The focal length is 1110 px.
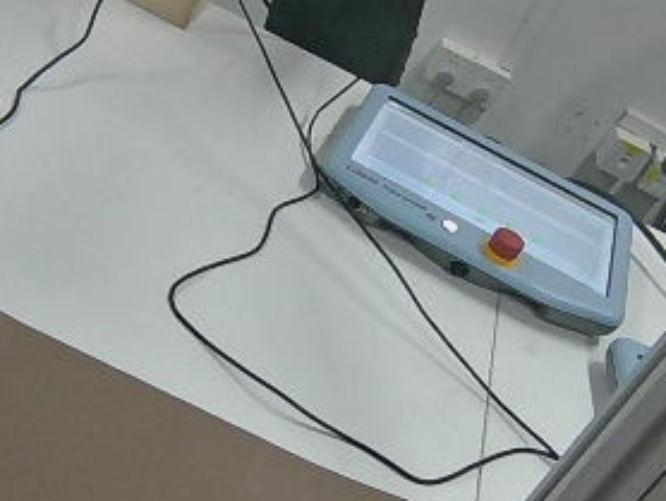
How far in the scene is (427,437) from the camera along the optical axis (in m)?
0.79

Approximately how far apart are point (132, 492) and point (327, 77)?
727 mm

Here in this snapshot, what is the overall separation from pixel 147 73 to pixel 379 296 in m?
0.31

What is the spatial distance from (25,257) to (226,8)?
0.52 metres

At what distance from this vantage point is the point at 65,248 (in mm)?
778

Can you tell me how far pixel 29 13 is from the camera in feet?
3.29

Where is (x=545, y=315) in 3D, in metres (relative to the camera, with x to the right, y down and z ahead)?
(0.185, 0.056, 0.970)

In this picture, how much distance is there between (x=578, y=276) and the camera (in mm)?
991

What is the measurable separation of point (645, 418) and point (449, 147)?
629 mm

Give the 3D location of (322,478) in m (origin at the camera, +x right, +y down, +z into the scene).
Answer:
(-0.005, 0.113, 0.552)

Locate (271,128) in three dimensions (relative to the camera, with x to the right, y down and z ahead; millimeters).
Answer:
(-56, -113, 1027)

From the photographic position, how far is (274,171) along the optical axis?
3.195 feet

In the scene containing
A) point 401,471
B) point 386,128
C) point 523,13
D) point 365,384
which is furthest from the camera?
point 523,13

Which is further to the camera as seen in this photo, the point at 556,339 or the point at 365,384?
the point at 556,339

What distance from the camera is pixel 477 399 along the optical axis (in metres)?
0.85

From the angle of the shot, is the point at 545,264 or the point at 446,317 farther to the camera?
the point at 545,264

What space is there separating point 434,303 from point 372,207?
99mm

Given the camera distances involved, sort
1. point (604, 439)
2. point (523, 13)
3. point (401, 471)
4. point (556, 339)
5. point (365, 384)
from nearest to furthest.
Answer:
1. point (604, 439)
2. point (401, 471)
3. point (365, 384)
4. point (556, 339)
5. point (523, 13)

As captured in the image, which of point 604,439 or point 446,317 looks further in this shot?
point 446,317

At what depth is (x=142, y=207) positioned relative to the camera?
85.3cm

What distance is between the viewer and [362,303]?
879 mm

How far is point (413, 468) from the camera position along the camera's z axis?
75.5 cm

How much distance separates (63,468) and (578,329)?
0.59 metres
